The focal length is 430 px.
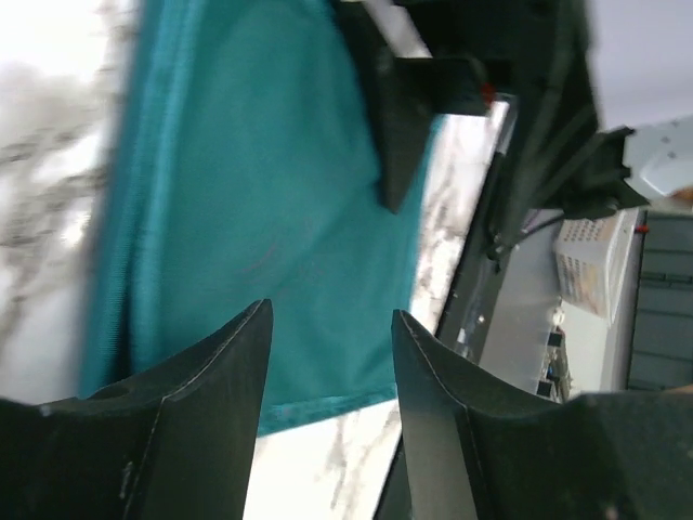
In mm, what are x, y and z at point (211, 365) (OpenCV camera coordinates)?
(-30, 22, 91)

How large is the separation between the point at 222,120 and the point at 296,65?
5.9 centimetres

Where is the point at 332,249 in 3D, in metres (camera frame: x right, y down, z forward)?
(-0.010, -0.009, 0.255)

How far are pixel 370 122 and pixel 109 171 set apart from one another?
6.41 inches

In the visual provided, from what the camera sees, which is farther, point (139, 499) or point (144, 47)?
point (144, 47)

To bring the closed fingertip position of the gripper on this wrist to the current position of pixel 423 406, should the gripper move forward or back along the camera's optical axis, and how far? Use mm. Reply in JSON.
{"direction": "back", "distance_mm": 62}

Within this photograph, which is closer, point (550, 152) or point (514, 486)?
point (514, 486)

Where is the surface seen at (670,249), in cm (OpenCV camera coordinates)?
(176.0, -8.5, 229.6)

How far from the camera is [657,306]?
2.177m

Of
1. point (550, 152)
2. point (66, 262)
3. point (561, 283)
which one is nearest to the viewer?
point (66, 262)

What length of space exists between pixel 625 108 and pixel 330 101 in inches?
26.97

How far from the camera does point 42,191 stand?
131mm

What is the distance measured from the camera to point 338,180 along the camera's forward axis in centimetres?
25.2

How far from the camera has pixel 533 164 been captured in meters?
0.214

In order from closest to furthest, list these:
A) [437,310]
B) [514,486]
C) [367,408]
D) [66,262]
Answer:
[514,486] → [66,262] → [367,408] → [437,310]

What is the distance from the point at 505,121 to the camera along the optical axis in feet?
1.709

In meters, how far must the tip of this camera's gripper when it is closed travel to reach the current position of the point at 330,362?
0.120

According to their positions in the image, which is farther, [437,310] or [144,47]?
[437,310]

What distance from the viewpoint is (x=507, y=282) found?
0.580m

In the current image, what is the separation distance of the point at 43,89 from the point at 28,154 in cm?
2.1

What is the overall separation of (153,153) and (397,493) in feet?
1.093

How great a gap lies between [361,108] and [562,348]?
81.1 centimetres

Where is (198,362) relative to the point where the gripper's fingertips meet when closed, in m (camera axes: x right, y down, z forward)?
(-0.027, 0.003, -0.057)

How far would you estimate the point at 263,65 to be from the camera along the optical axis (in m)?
0.199

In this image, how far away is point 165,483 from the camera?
2.58 inches

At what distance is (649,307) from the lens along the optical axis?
86.34 inches

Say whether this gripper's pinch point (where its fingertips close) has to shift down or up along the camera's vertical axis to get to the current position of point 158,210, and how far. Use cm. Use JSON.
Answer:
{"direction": "up", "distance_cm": 4.0}
